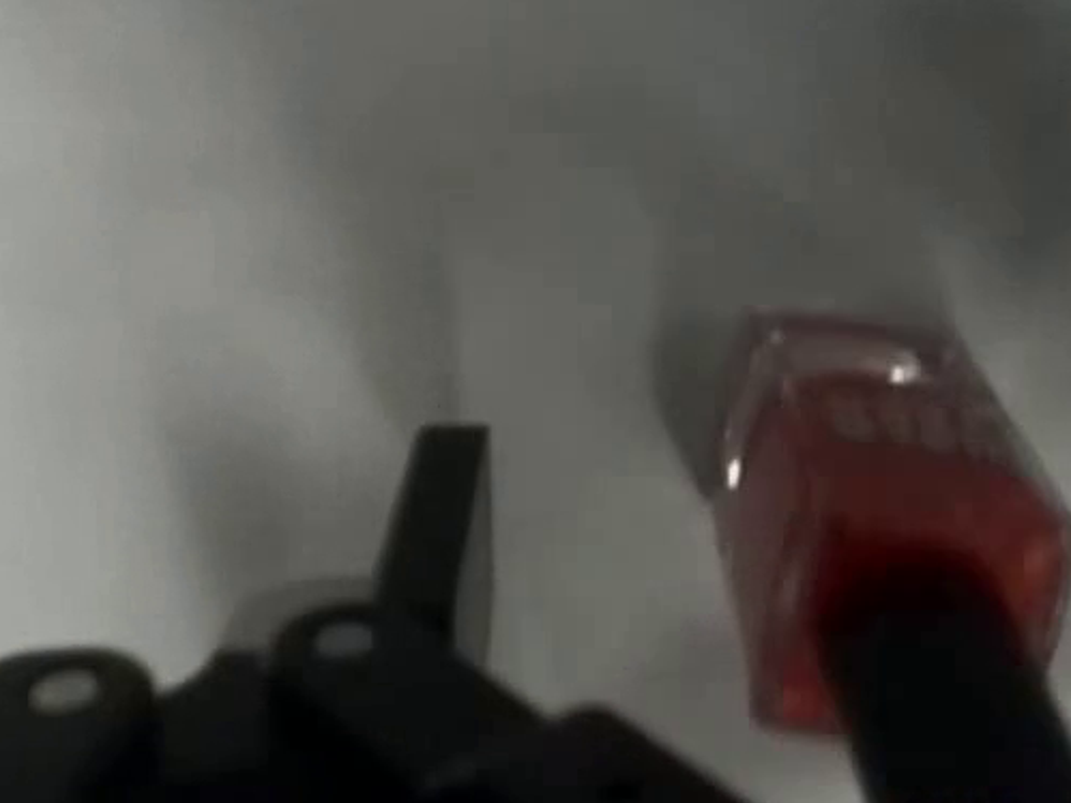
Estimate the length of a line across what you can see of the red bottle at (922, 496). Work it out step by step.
True span ≈ 3.4 cm
Edges: (719, 538), (1041, 473)
Span in pixels = √((1041 - 719)² + (538 - 473)²) = 328 px
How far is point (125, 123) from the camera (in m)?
0.166
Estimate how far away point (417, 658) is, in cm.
11.3
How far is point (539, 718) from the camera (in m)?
0.100
